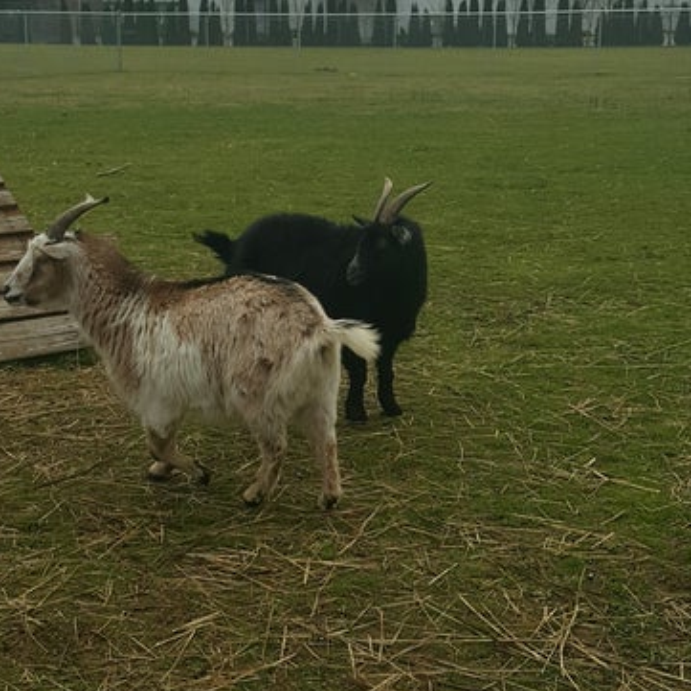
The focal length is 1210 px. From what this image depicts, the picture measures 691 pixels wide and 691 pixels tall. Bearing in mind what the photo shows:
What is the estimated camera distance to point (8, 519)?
16.4 ft

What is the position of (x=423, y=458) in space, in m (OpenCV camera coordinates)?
(0.37, 0.53, 5.71)

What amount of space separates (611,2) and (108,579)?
66395 mm

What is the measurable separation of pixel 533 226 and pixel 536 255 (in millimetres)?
1437

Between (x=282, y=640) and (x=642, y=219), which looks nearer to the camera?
(x=282, y=640)

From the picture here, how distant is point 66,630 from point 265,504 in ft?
4.04

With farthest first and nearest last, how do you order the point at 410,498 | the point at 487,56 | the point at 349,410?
the point at 487,56, the point at 349,410, the point at 410,498

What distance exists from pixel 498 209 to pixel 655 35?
42836mm

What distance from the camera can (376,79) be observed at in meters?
34.7

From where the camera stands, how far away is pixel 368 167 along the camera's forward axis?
15.6 meters

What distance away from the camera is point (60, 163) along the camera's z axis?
15.7 metres

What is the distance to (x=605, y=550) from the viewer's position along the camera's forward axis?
4734 mm

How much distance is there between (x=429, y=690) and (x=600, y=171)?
1229 cm

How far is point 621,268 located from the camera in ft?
31.7

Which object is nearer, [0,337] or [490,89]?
[0,337]

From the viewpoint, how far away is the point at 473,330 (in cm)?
788

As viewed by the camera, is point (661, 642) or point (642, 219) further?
point (642, 219)

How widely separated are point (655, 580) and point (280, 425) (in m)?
1.56

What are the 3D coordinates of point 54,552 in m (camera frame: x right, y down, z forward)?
(-1.14, 0.81, 4.71)

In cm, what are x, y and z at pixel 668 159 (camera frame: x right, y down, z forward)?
(432, -248, 1629)

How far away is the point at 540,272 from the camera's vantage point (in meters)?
9.53

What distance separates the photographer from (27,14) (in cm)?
3963

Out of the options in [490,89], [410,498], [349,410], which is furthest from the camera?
[490,89]
